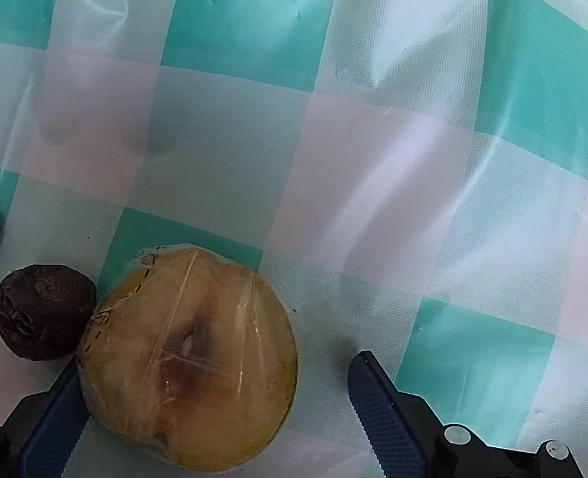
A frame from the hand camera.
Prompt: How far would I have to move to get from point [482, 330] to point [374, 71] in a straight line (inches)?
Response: Approximately 3.7 inches.

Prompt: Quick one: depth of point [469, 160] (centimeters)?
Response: Approximately 11.2 centimeters.

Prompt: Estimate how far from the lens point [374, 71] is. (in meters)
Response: Approximately 0.118 meters.

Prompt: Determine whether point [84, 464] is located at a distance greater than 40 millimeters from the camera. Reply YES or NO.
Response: YES.

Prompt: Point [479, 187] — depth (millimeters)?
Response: Approximately 113 millimeters.

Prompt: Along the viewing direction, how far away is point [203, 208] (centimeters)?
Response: Approximately 13.1 centimeters.

